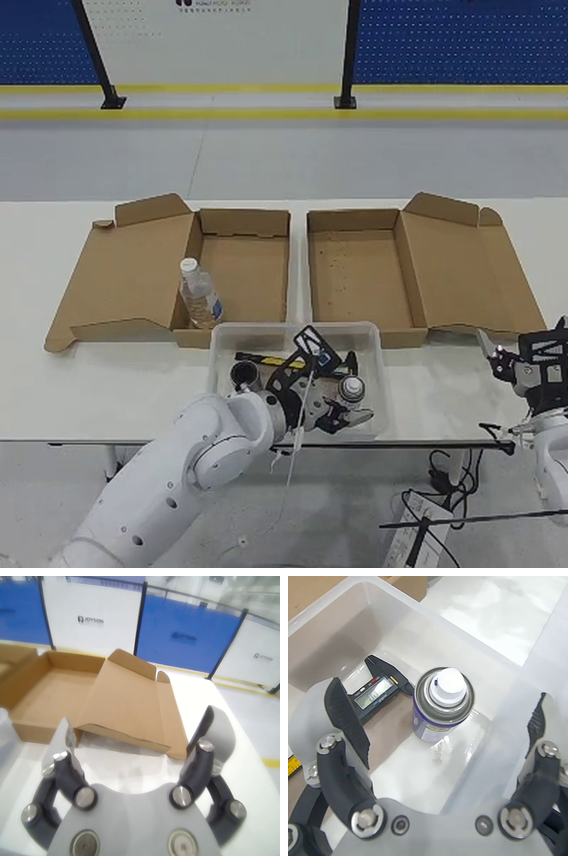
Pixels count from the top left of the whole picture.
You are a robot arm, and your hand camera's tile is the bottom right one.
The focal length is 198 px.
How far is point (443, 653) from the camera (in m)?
0.20
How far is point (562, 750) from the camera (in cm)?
8.7
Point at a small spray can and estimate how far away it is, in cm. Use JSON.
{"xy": [442, 705], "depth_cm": 12.6}
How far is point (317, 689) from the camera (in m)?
0.10
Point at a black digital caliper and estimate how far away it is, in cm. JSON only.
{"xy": [374, 695], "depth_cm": 21.0}
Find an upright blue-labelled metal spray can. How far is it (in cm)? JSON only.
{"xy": [435, 722], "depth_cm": 13.1}
